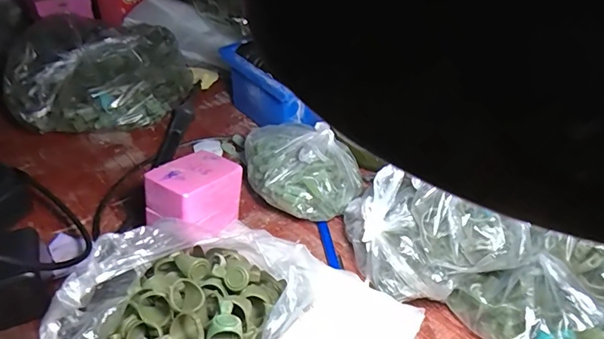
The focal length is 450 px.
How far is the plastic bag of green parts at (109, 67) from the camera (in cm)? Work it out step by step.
Endpoints: (3, 79), (192, 73)
Actual size ≈ 22.6 cm
Size in pixels = sqrt((192 - 3)^2 + (79 - 73)^2) = 189 px
Depth = focal length * actual size / size in pixels = 450 * 22.6 / 189 = 53.8 cm
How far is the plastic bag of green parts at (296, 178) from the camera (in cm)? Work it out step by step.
Endpoints: (247, 173), (360, 173)
Actual size ≈ 10.9 cm
Size in pixels = 360 - 247 = 113 px
Depth = focal length * actual size / size in pixels = 450 * 10.9 / 113 = 43.4 cm
